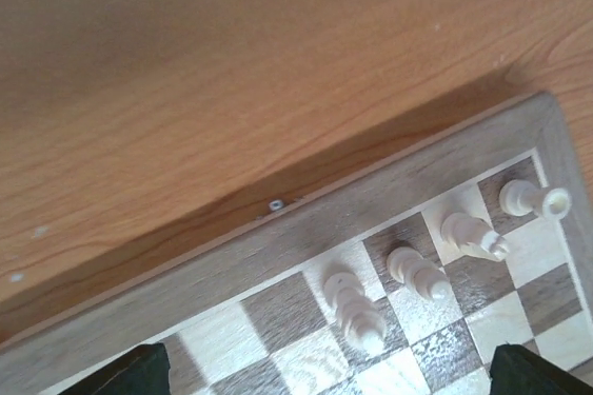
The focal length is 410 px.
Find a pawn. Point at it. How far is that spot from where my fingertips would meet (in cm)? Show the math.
Where the fingertips would meet: at (330, 369), depth ≈ 9.5 cm
Pawn: at (360, 321), depth ≈ 14.3 cm
Forward = object depth − fingertip depth = 14.3 − 9.5 = 4.8 cm
Right of the fingertips ≈ 1.1 cm
Down from the fingertips ≈ 0.1 cm
Total distance = √(forward² + right² + down²) = √(4.8² + 1.1² + 0.1²) = 4.9 cm
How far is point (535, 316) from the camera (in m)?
0.211
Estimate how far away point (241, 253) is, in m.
0.181
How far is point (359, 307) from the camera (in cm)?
15.2
